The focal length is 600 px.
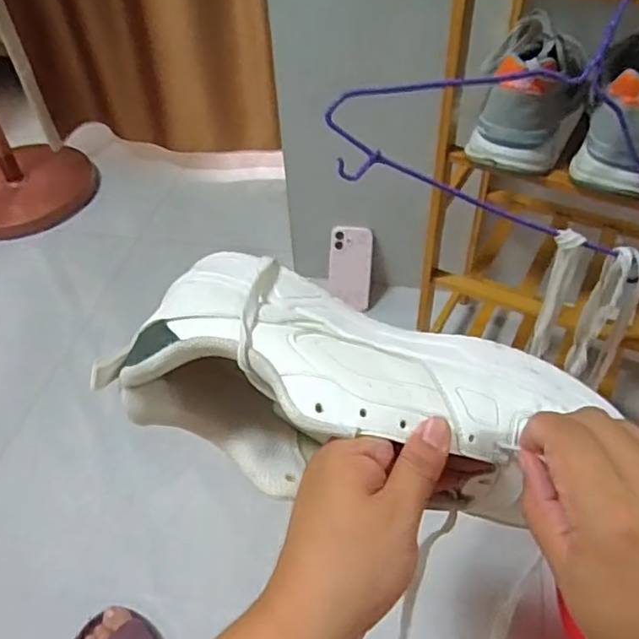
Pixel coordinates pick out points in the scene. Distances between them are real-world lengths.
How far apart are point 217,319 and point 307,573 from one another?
0.133 meters

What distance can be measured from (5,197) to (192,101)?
0.495m

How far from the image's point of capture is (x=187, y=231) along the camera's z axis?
4.811 ft

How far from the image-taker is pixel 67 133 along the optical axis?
1.503 m

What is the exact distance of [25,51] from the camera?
53.12 inches

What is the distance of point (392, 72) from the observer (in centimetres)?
106.8

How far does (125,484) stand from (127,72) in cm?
95.3

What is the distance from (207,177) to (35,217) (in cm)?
41.9

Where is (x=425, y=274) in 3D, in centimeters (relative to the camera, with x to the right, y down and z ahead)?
(14.1, -6.0, 80.1)

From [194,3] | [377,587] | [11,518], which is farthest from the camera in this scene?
[194,3]

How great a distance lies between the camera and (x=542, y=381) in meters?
0.325

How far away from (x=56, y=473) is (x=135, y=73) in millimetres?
919

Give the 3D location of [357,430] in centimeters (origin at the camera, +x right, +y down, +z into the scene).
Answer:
(1.7, 5.1, 27.5)

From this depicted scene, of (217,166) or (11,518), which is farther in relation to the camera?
(217,166)

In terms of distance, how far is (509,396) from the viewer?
0.313 m

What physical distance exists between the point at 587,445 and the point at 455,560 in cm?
55.3

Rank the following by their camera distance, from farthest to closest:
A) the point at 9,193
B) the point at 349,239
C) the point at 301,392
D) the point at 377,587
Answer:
the point at 9,193
the point at 349,239
the point at 301,392
the point at 377,587

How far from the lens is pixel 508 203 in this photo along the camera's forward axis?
957 millimetres

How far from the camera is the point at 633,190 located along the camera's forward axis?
0.587 m

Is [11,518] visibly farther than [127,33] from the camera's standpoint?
No

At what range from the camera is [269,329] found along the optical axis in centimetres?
31.1

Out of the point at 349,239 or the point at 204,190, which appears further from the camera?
the point at 204,190

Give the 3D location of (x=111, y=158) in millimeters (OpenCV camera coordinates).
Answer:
(-540, -418, 1556)
